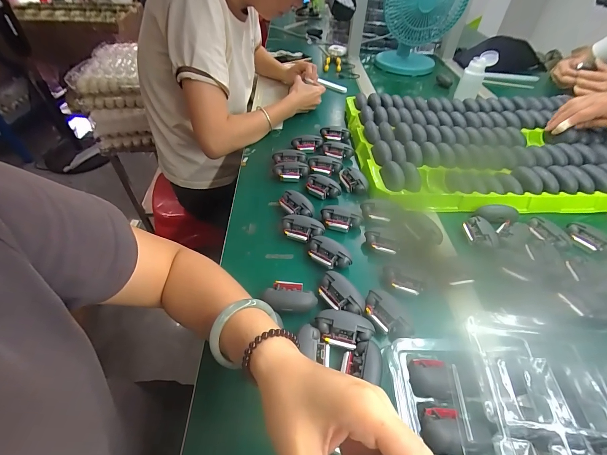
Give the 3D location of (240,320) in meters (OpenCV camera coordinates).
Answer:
(-0.056, 0.083, 0.262)

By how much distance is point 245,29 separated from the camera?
626mm

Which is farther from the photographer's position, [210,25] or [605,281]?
[210,25]

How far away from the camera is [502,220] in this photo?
463 millimetres

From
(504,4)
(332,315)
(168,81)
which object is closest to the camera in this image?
(332,315)

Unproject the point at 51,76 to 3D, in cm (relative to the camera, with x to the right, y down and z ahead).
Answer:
(-170.9, -102.1, 200.0)

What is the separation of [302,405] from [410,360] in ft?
0.538

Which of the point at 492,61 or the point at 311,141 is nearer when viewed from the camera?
the point at 311,141

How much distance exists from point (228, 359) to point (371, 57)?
106.9 cm

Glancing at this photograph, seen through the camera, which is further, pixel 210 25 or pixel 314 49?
pixel 314 49

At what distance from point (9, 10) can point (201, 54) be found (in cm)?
157.5

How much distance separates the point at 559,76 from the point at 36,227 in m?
1.076

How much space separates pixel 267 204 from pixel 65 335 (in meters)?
0.313

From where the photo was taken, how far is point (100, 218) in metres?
0.258

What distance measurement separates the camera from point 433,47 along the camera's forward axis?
993mm

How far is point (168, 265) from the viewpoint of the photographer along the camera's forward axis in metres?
0.320

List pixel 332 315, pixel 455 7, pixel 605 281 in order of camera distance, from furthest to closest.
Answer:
pixel 455 7 > pixel 605 281 > pixel 332 315

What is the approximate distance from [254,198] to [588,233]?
516 millimetres

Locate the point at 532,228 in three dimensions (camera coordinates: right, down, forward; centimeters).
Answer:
(34.8, 0.2, 44.8)

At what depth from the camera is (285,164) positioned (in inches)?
20.55

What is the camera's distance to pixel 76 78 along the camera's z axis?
2.861 ft

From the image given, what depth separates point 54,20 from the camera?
4.900 ft

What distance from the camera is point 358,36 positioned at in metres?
0.852
